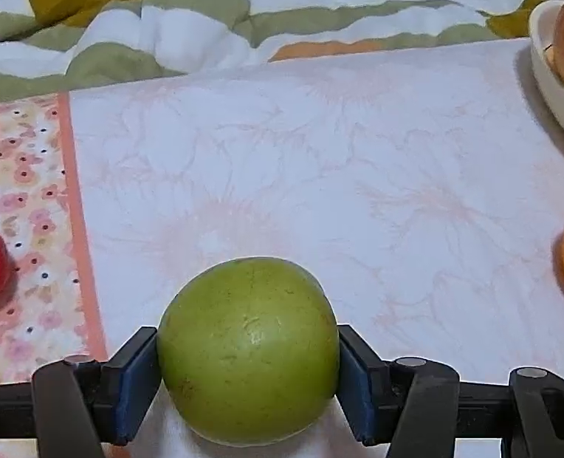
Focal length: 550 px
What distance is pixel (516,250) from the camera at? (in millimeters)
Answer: 245mm.
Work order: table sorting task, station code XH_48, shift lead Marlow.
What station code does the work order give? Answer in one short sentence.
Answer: The station code is XH_48.
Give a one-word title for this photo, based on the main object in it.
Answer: Fruit
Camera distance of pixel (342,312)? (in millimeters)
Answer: 211mm.
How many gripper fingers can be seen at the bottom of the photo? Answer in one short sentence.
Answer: There are two gripper fingers.
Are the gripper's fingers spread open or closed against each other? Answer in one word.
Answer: Open
